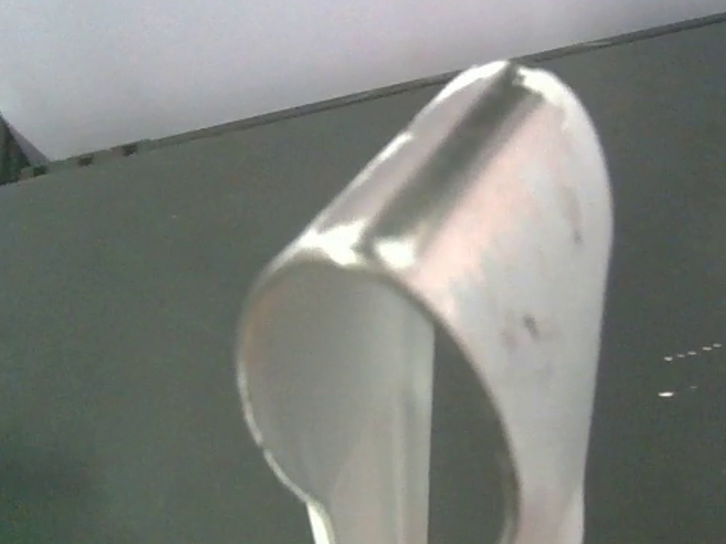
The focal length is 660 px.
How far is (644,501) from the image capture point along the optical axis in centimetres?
26.1

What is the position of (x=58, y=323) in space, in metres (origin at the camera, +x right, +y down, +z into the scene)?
(-0.156, 0.027, 0.362)

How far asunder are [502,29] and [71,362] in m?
0.390

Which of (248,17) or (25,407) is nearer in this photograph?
(25,407)

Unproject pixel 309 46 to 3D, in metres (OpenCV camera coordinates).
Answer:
(-0.037, -0.164, 0.500)

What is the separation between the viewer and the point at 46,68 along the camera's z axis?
476 mm

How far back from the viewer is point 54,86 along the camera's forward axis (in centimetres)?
48.5

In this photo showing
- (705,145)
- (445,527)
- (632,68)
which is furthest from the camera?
(632,68)

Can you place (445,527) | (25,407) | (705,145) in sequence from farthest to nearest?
(705,145) > (25,407) > (445,527)

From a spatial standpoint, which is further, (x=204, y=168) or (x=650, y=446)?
(x=204, y=168)

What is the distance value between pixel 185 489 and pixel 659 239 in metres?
0.275

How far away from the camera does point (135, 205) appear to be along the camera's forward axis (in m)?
0.418

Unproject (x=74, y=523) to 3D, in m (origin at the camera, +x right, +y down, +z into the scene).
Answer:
(-0.121, 0.106, 0.287)

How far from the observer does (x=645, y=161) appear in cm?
40.0

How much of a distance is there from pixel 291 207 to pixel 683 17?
0.396 meters

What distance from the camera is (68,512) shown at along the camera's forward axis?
29.1 centimetres

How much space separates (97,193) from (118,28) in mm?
119

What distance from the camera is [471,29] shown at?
51.7cm

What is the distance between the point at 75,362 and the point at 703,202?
0.354 m

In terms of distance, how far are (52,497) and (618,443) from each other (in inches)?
9.77

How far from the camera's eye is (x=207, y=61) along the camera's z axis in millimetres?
494

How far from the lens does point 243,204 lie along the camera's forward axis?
1.345 ft

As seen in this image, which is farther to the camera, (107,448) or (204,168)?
(204,168)
